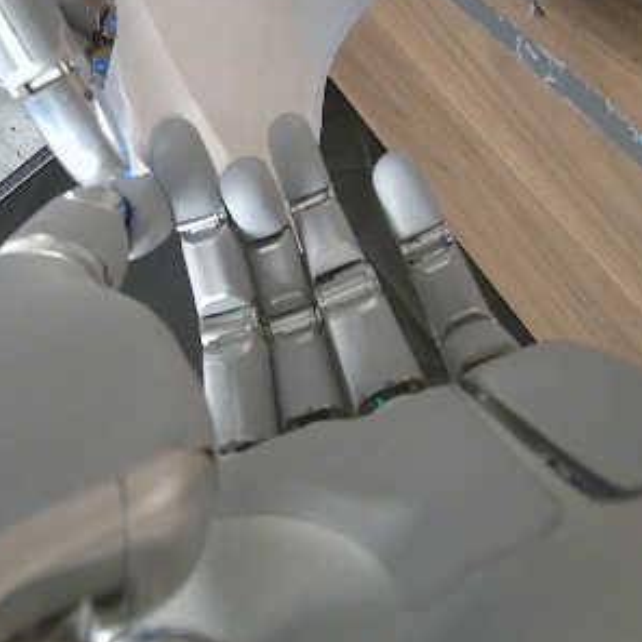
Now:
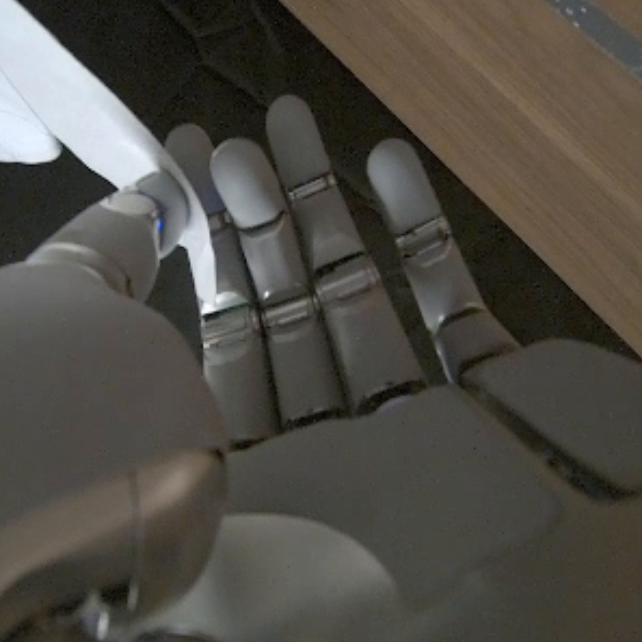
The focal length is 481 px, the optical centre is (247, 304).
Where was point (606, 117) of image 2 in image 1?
out of view
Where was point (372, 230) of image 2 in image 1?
hidden
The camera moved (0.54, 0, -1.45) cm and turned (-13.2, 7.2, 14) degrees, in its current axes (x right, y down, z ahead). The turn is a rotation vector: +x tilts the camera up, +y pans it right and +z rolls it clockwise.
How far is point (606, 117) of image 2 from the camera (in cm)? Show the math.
Same point in image 1: out of view, so can't triangulate
Depth ≈ 27.1 cm
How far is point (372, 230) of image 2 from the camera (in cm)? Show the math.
Same point in image 1: hidden, so can't triangulate
Depth ≈ 51.9 cm
